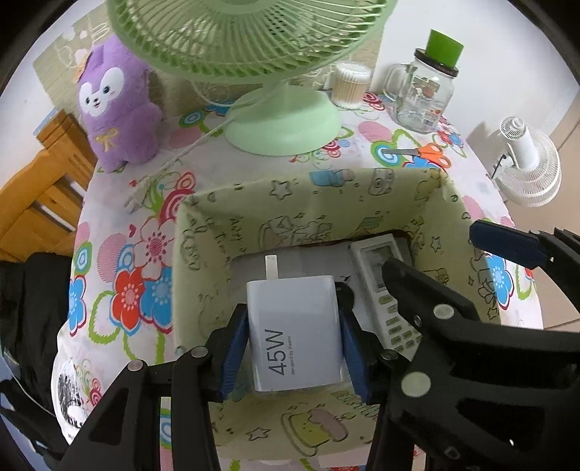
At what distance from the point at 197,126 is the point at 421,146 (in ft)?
1.181

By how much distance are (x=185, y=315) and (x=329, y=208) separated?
11.3cm

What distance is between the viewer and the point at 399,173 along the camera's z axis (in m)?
0.131

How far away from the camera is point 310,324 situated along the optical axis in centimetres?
10.1

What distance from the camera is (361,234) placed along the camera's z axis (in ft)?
0.631

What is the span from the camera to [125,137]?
8.37 inches

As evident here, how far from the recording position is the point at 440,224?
14.9cm

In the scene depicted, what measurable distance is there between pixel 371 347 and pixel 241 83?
0.740 feet

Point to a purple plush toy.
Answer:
(116, 105)

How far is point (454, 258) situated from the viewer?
136 mm

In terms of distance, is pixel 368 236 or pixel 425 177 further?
pixel 368 236

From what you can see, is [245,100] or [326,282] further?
[245,100]

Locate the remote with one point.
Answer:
(377,276)

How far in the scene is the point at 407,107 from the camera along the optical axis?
0.261 m

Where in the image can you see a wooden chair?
(44, 188)

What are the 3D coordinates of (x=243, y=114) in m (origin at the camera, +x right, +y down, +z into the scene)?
(-0.068, -0.195, 0.265)

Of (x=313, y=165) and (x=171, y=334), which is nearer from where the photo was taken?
(x=171, y=334)

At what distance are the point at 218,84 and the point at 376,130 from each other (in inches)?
10.72

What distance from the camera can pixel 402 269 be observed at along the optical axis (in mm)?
87

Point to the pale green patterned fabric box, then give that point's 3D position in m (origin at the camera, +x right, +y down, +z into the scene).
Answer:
[326, 207], at (0.024, -0.031, 0.149)

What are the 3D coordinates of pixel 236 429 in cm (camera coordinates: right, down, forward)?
(-3.3, 10.4, 9.8)
